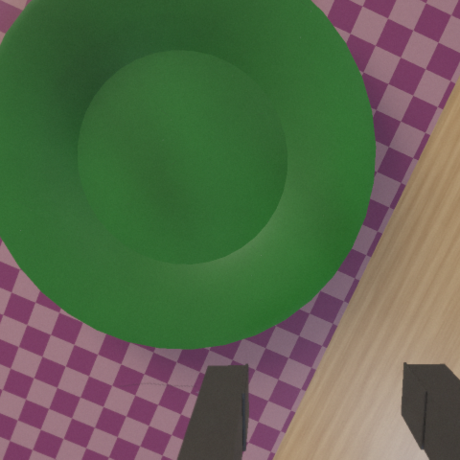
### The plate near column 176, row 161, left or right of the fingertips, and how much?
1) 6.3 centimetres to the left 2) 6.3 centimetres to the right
1)

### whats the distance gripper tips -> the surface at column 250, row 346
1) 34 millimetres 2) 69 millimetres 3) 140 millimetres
2)

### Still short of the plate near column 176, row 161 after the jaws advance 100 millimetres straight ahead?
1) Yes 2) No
2)

